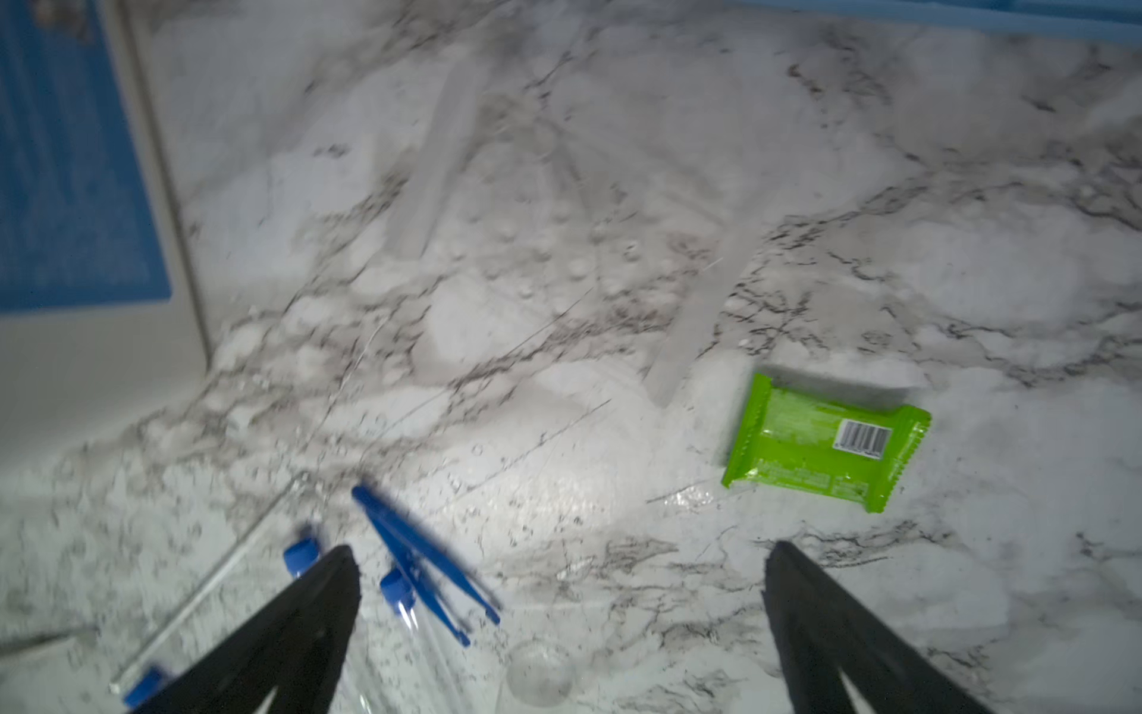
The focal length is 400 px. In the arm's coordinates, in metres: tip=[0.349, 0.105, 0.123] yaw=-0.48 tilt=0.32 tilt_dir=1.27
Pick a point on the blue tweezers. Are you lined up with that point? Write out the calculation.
Blue tweezers: pixel (406, 544)
Where the gripper would land: (563, 411)
Offset right in the picture ≈ -0.085 m
Offset up in the picture ≈ -0.069 m
Picture right, in the arm's axes = (cos(yaw), sin(yaw)) = (cos(-0.48), sin(-0.48)) = (0.887, -0.462)
Picture up, in the arm's axes = (-sin(yaw), cos(yaw)) = (0.462, 0.887)
Move = offset right × picture right + offset up × picture up = -0.085 × (0.887, -0.462) + (-0.069) × (0.462, 0.887) = (-0.107, -0.022) m
New position = tip + move = (0.349, 0.105) + (-0.107, -0.022) = (0.242, 0.083) m
Length of the move = √((-0.107)² + (-0.022)²) = 0.109 m
Lined up (within 0.02 m)? 0.109 ≥ 0.02, so no
